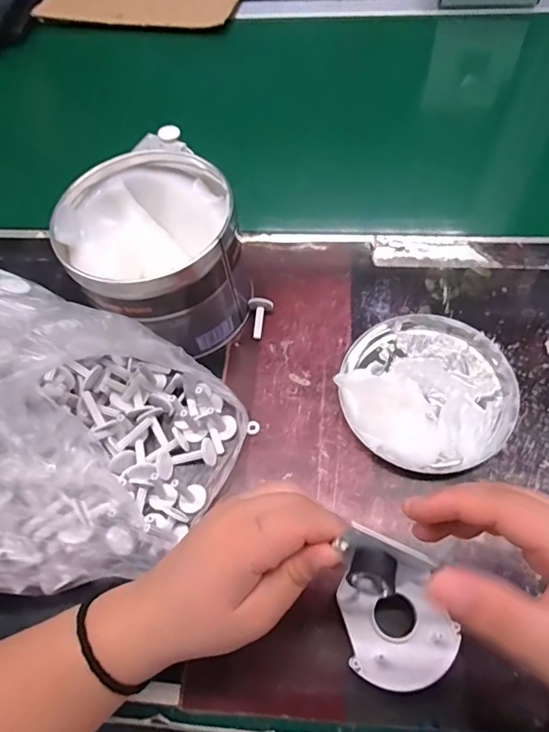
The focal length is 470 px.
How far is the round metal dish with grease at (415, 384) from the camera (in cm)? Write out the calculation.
Opposite edges: (337, 394), (519, 394)
Real size: about 13.6 cm
Apparent size = 519 - 337 = 182 px
Depth = focal length * real size / apparent size = 470 * 13.6 / 182 = 35.1 cm
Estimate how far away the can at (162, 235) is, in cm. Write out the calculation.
Opposite edges: (177, 142), (177, 345)
Real size: about 16.1 cm
Apparent size = 345 - 142 = 203 px
Depth = focal length * real size / apparent size = 470 * 16.1 / 203 = 37.3 cm
